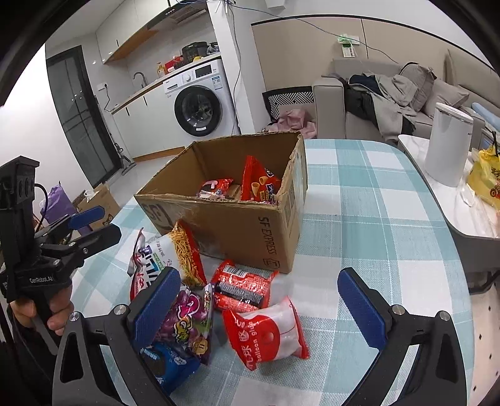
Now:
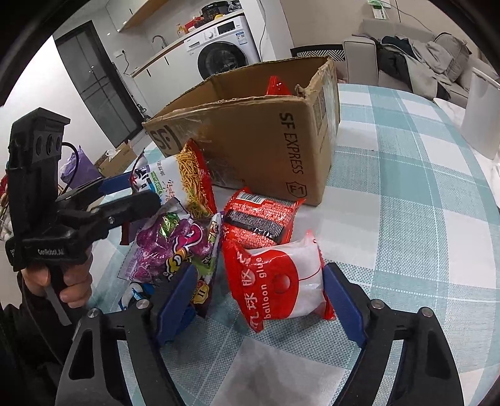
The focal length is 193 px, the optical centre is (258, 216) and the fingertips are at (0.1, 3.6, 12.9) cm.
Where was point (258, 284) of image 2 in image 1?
[251, 340]
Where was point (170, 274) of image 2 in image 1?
[177, 335]
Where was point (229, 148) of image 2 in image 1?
[216, 233]
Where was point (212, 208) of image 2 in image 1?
[202, 278]
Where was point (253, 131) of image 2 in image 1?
[237, 225]
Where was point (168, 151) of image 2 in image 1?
[159, 222]
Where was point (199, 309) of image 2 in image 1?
[201, 358]
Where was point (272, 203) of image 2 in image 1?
[252, 277]
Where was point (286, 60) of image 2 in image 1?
[261, 134]
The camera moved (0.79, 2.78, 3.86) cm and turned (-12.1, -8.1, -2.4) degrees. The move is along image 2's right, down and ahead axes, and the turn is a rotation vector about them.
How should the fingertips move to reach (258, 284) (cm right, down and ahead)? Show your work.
In image 1: (251, 340)
Lens distortion: too large to triangulate
Estimated depth ≈ 9.3 cm
Right of the camera ≈ 0.0 cm
Down from the camera ≈ 3.5 cm
Offset = (right, down, depth) - fingertips = (0.0, 3.5, 9.3) - (0.1, 3.6, 12.9) = (-0.1, -0.1, -3.6) cm
Between the fingers? maybe
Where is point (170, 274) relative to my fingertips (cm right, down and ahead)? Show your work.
In image 1: (177, 335)
Lens distortion: too large to triangulate
Estimated depth ≈ 11.4 cm
Right of the camera ≈ -5.9 cm
Down from the camera ≈ 3.9 cm
Offset = (right, down, depth) - fingertips = (-5.9, 3.9, 11.4) - (0.1, 3.6, 12.9) = (-6.0, 0.3, -1.5) cm
Between the fingers? no
